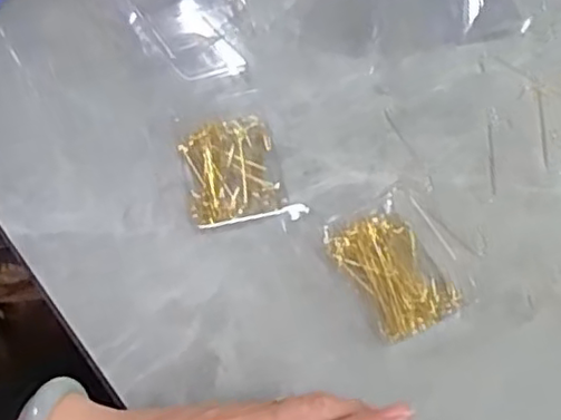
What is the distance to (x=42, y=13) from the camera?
0.490 meters

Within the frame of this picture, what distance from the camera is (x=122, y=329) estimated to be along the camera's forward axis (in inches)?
15.50

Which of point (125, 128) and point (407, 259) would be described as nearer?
point (407, 259)

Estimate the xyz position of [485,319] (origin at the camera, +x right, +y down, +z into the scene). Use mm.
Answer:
(113, 60, 403)

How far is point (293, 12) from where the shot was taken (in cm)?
49.5

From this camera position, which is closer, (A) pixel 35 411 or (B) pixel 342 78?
(A) pixel 35 411

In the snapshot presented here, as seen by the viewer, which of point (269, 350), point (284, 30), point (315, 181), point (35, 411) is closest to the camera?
point (35, 411)

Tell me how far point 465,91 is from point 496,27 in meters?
0.058

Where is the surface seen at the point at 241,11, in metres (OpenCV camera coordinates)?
(-0.027, -0.137, 0.495)

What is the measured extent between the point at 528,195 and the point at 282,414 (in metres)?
0.211

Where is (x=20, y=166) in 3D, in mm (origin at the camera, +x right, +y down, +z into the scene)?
(-163, -27, 438)

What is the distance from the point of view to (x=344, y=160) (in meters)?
0.448

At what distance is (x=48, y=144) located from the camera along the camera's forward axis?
44.6cm

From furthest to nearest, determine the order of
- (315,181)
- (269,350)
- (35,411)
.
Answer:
1. (315,181)
2. (269,350)
3. (35,411)

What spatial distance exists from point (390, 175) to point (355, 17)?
124 mm

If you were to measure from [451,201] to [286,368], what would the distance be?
142mm

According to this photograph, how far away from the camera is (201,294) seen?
40.3 centimetres

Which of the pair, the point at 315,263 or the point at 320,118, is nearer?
the point at 315,263

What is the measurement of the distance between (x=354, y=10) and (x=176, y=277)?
0.227m

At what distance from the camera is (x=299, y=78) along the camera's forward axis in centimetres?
47.1

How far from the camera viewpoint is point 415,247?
408 mm

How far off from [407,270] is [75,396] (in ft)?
0.623

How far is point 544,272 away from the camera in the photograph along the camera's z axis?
1.358 feet
